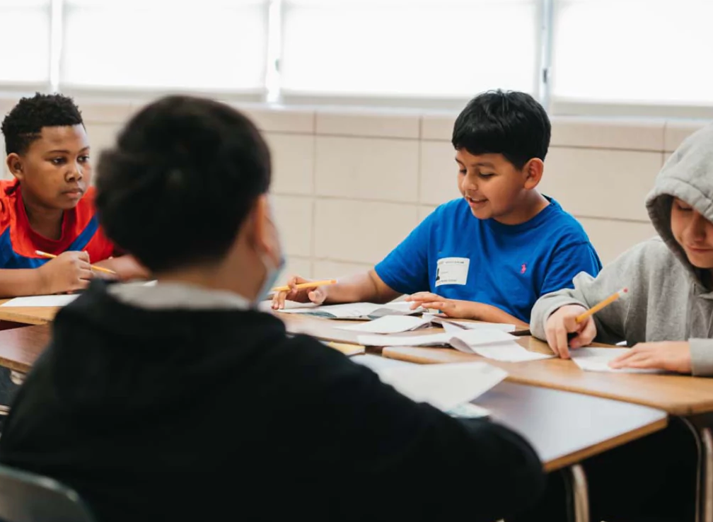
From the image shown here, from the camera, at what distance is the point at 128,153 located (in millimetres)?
1235

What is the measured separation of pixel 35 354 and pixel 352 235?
2.64 meters

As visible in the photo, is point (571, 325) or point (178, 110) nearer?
point (178, 110)

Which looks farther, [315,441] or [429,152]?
[429,152]

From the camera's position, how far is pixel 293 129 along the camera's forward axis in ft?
15.9

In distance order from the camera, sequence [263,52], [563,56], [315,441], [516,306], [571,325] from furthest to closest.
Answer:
[263,52] > [563,56] > [516,306] > [571,325] > [315,441]

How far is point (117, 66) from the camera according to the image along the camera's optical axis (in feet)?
18.4

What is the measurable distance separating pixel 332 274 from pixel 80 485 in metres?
3.61

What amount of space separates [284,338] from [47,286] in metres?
1.77

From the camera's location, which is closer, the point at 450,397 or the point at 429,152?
the point at 450,397

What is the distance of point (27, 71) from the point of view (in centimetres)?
592

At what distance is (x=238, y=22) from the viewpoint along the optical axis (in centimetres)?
522

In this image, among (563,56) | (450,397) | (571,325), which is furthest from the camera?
(563,56)

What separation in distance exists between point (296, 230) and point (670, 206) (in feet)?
9.34

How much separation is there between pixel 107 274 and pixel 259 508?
6.31 ft

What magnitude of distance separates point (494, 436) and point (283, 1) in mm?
4045

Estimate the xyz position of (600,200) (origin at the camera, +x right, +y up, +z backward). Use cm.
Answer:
(91, 23, -399)

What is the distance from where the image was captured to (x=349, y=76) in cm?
491

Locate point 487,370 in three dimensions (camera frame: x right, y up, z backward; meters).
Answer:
(0.23, -0.19, -1.85)

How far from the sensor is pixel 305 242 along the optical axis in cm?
487

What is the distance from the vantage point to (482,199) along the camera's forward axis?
2795 mm

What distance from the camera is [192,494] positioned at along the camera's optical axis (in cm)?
118

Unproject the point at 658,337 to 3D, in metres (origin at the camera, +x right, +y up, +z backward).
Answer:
(0.63, -0.16, -2.24)
